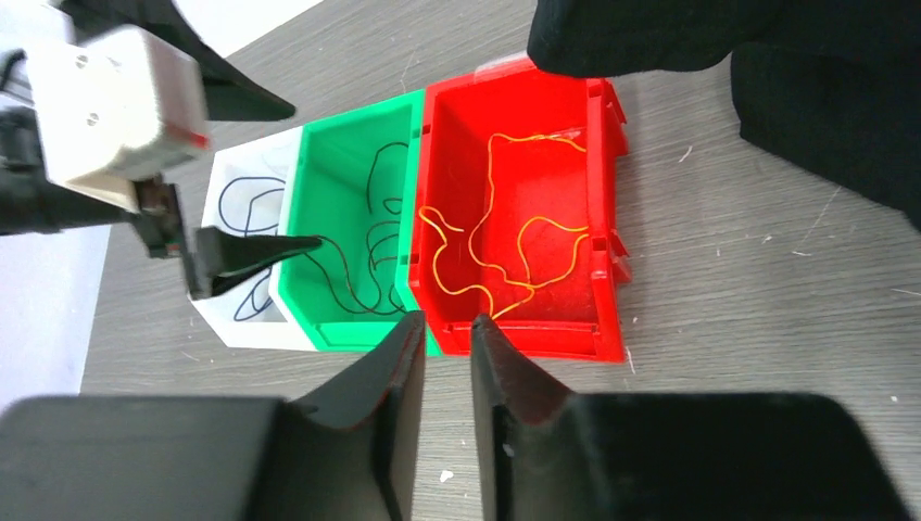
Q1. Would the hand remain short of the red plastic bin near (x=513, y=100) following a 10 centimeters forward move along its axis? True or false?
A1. true

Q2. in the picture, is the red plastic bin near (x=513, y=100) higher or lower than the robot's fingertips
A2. higher

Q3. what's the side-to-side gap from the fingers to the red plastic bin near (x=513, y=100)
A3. right: 4.3 centimeters

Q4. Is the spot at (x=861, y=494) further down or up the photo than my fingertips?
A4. down

